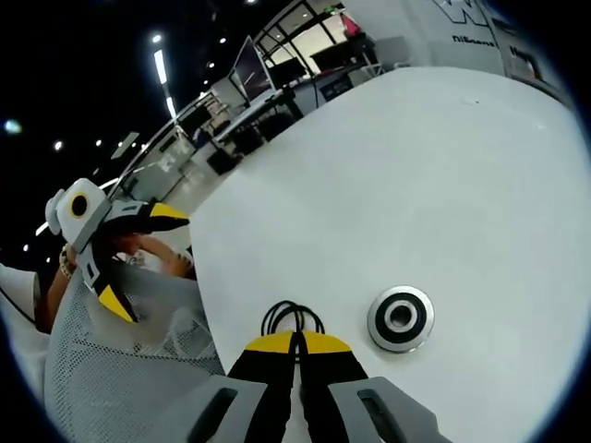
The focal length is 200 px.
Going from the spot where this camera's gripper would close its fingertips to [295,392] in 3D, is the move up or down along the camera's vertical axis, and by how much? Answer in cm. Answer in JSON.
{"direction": "down", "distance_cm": 5.4}

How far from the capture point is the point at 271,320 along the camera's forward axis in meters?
0.16

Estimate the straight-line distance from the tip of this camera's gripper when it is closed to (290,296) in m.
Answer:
0.04

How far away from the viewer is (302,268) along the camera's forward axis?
0.18 metres

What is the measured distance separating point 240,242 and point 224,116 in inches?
168.01

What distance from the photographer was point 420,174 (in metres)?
0.17

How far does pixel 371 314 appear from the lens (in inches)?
4.18

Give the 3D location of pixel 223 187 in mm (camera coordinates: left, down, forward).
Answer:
(186, -117, 458)

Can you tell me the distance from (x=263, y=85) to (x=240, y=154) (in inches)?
117.11

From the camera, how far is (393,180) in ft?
0.62

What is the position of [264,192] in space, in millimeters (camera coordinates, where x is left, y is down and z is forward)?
(56, -70, 320)

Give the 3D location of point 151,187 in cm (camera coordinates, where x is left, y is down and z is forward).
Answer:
(369.8, -117.6, 383.8)

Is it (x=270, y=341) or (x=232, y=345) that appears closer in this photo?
(x=270, y=341)

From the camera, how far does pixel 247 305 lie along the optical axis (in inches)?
7.23

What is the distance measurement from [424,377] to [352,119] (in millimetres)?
436

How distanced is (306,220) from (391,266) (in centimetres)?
11.3

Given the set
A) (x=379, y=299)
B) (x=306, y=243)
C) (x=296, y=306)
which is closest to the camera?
(x=379, y=299)

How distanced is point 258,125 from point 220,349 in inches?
111.58

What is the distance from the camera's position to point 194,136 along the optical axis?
9.089 ft

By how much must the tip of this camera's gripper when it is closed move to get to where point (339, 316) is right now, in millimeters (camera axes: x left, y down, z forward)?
(-27, -1, 9)

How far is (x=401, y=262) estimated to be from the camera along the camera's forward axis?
13.5 centimetres

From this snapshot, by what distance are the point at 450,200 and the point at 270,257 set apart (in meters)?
0.20

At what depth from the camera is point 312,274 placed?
0.560 ft

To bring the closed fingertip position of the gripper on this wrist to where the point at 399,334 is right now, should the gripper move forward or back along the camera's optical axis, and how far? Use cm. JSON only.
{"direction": "back", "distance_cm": 3.7}

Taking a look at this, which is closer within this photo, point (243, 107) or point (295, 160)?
point (295, 160)

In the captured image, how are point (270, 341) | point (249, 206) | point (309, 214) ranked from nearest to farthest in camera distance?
1. point (270, 341)
2. point (309, 214)
3. point (249, 206)

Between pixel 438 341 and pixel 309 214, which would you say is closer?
pixel 438 341
